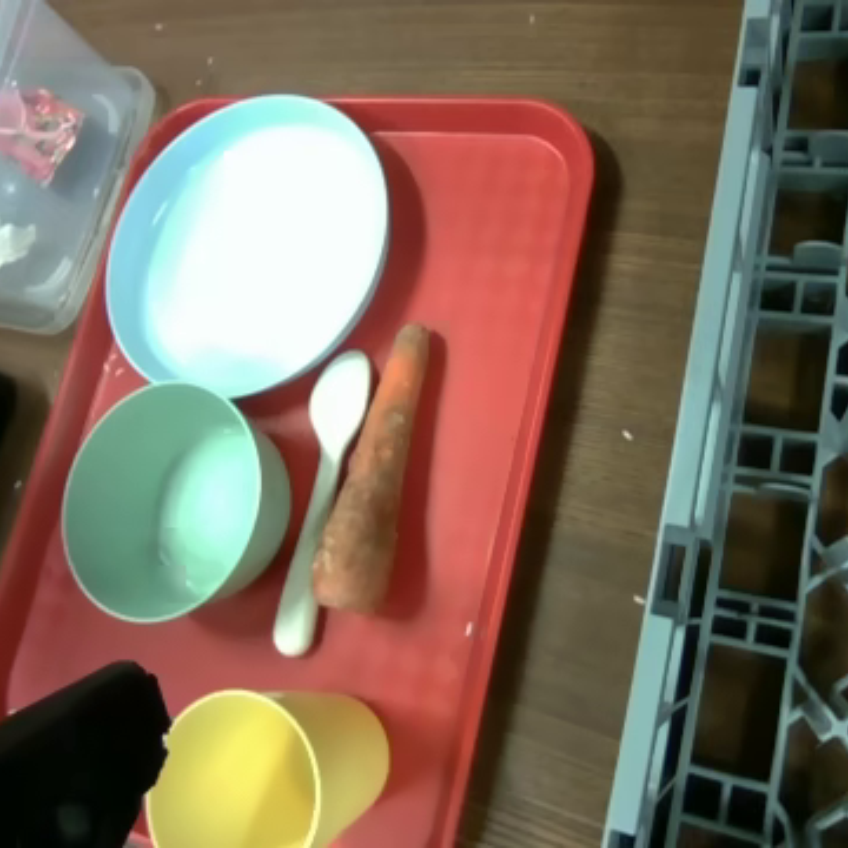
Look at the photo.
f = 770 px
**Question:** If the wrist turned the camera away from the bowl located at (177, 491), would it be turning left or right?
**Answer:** Right.

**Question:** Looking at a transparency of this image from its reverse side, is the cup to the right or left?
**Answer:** Right.

